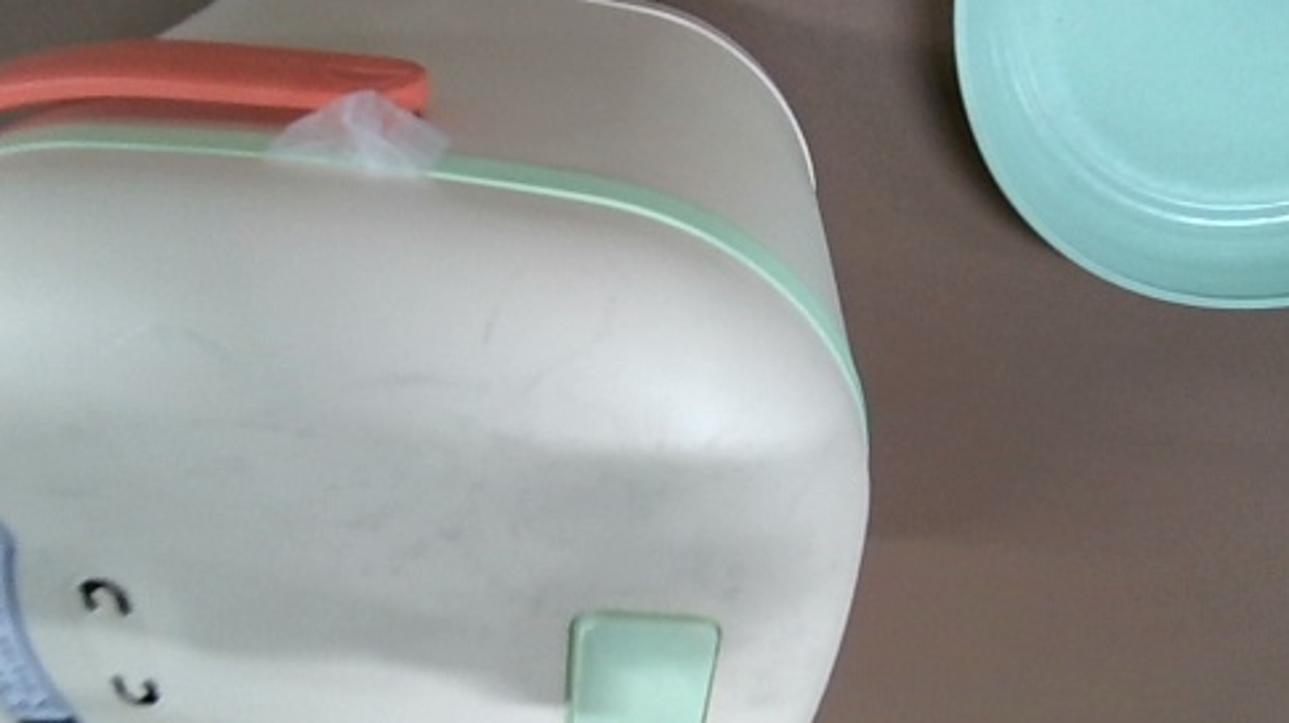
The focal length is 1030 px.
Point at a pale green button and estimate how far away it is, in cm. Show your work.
Position in the image: (641, 671)
Edges: (568, 671), (707, 697)
Span in pixels = sqrt((707 - 568)^2 + (697 - 671)^2) = 141 px
Real span ≈ 2.6 cm
Distance = focal length * real span / span in pixels = 1030 * 2.6 / 141 = 19.0 cm
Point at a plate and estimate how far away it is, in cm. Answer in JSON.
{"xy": [1245, 9], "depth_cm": 27.9}
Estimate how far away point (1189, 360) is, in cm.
35.3
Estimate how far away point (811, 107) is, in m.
0.31
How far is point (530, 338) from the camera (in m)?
0.15
